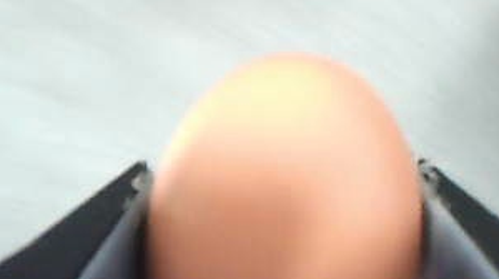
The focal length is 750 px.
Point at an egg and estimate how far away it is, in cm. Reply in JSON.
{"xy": [283, 236], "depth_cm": 9.8}
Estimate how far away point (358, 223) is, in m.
0.102
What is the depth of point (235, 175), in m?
0.103
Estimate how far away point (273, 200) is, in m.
0.101
